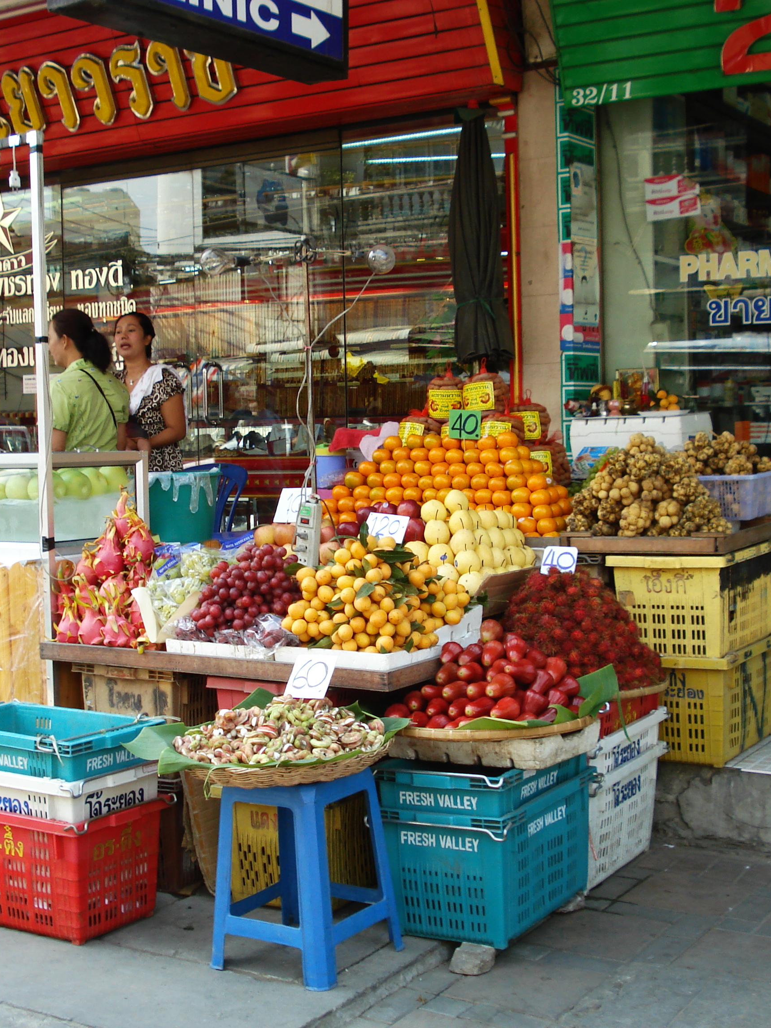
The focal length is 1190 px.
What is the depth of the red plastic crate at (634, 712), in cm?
467.6
